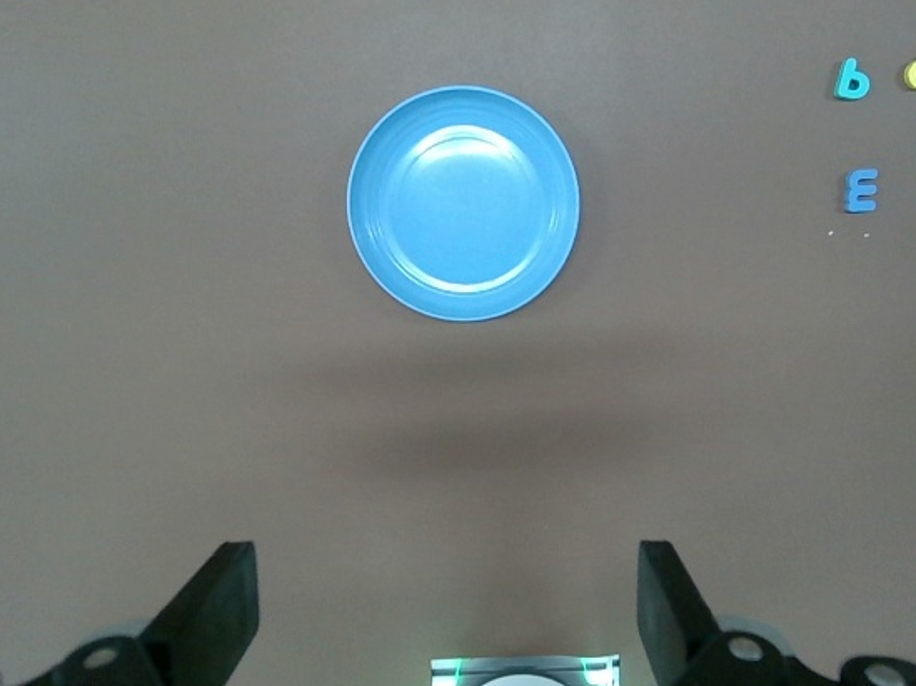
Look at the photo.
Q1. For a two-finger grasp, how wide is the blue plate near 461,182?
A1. 19.6 cm

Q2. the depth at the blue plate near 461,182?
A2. 56.2 cm

